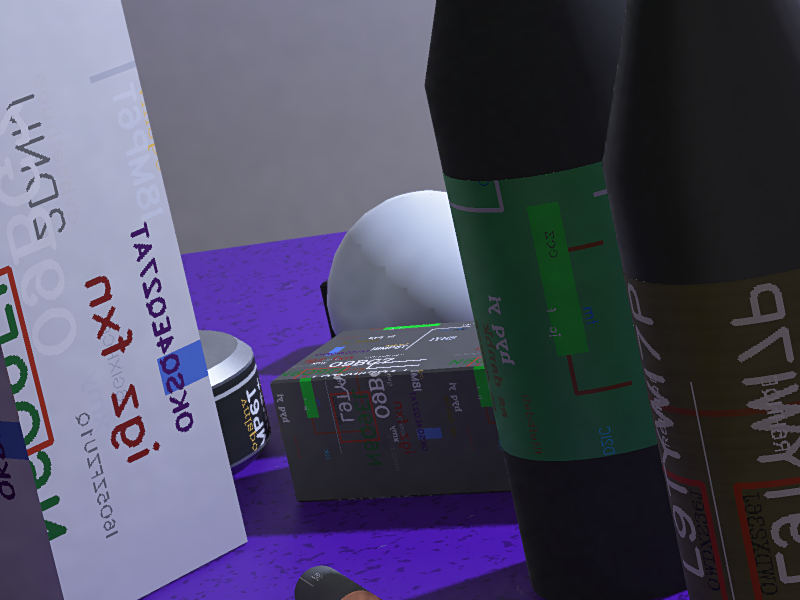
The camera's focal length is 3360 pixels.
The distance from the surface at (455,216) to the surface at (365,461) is 6.0 in.
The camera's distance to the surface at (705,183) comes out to 27.3 in.
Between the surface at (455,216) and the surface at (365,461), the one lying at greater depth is the surface at (365,461).
